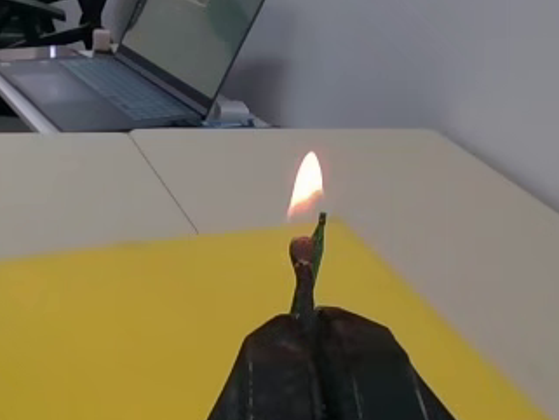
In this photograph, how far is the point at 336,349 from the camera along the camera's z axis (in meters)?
0.08

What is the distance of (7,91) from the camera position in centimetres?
102.5

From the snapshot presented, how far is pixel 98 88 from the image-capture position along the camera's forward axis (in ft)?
3.64

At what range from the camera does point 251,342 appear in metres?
0.08

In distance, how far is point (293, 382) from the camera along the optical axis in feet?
0.24

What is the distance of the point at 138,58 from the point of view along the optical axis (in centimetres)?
125.8

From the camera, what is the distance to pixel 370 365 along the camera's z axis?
76 mm

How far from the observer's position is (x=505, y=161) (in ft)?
2.47

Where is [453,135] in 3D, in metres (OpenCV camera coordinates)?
(0.204, -0.087, 0.814)

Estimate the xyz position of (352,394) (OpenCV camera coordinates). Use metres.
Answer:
(0.008, 0.020, 0.071)

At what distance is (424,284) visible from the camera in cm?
48.2
